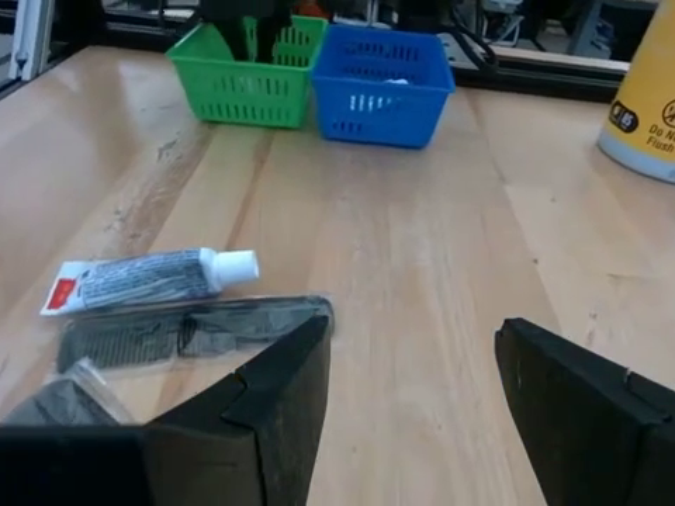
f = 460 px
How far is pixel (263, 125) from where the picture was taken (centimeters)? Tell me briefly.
The distance from the camera to pixel (263, 125) is 38.7 cm.

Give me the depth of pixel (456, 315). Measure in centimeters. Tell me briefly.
The camera is separated from pixel (456, 315) by 24.2 cm.

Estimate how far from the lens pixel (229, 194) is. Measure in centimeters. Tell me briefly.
From the viewpoint of this photo, pixel (229, 194) is 31.3 cm away.

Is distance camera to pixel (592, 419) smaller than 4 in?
yes

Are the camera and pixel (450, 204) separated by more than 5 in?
yes

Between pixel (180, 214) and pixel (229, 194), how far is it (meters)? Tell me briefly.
Measured point to point, pixel (229, 194) and pixel (180, 214) are 0.036 m apart.

